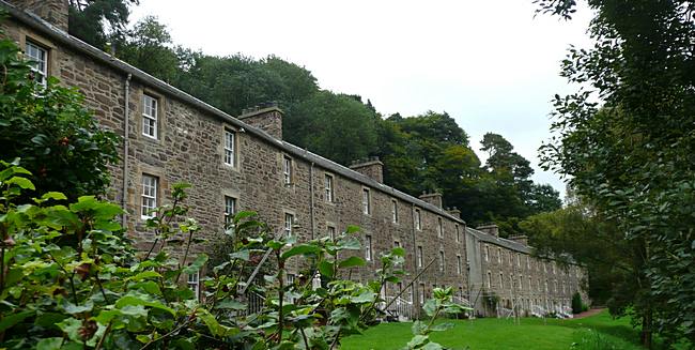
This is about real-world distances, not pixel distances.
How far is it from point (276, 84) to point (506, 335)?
36977 millimetres

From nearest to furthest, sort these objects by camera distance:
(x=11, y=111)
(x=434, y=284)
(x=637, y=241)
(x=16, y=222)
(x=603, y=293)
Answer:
(x=16, y=222), (x=11, y=111), (x=637, y=241), (x=603, y=293), (x=434, y=284)

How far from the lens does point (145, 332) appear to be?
179cm

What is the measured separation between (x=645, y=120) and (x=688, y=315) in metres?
3.11

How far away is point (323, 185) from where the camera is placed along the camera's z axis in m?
26.0

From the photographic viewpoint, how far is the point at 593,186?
7930 millimetres

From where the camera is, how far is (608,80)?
8.61m

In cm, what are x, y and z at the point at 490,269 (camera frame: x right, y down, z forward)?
(1152, 759, 4675)

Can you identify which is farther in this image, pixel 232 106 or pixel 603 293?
pixel 232 106

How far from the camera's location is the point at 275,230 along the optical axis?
2177 cm

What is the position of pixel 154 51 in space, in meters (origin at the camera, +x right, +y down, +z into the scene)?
(-12.97, -8.26, 38.94)

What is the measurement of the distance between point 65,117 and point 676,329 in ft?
23.8

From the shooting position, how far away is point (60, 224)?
5.82 ft

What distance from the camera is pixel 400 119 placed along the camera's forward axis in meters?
74.4

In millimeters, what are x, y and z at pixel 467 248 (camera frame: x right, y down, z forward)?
(9121, 5595, 43938)

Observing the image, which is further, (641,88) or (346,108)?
(346,108)

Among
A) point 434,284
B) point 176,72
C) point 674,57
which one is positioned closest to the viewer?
point 674,57

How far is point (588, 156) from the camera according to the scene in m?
8.51

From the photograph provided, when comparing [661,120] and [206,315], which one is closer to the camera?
[206,315]

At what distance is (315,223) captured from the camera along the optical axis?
81.9 ft

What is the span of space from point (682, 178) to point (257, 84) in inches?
1819

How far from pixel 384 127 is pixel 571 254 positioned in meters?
37.6

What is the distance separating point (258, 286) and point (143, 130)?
15.2 meters
